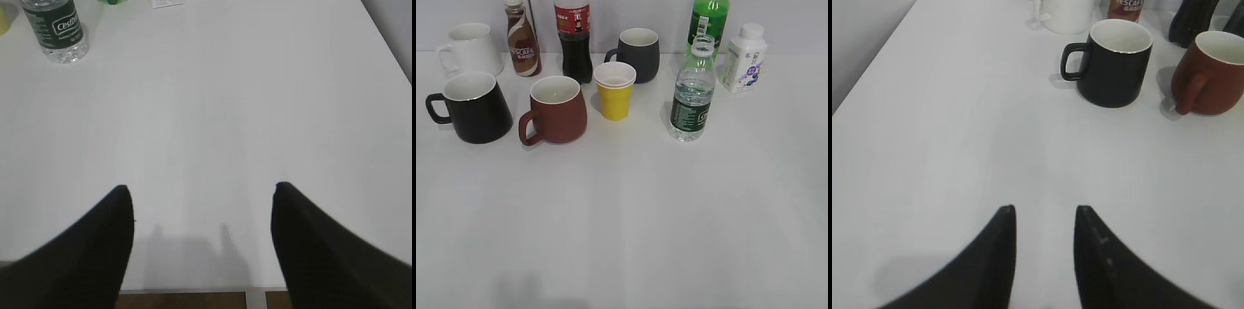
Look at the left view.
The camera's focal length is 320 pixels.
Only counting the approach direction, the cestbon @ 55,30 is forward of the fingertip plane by 302 millimeters.
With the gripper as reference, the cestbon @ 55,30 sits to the left.
